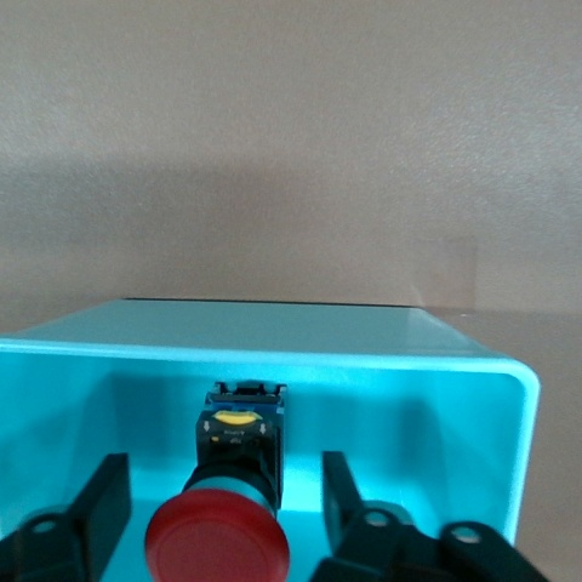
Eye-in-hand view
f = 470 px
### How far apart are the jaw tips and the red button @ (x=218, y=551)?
4.9 cm

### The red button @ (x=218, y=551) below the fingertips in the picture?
Yes

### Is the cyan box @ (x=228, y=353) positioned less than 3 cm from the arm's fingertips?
No

